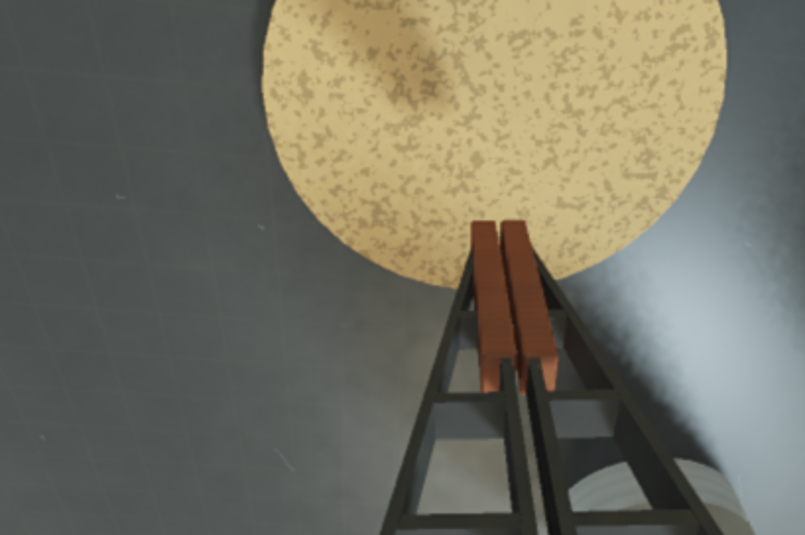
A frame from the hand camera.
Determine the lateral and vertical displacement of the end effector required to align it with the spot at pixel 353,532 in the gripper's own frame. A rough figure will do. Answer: Getting the TCP in line with the spot at pixel 353,532 takes 47 millimeters left and 156 millimeters down.
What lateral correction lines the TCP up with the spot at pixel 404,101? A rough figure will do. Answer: Measured sideways from the fingers, the position of the spot at pixel 404,101 is 20 millimeters left.
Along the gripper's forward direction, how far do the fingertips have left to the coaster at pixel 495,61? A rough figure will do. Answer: The approach depth from the fingertips to the coaster is about 22 millimeters.
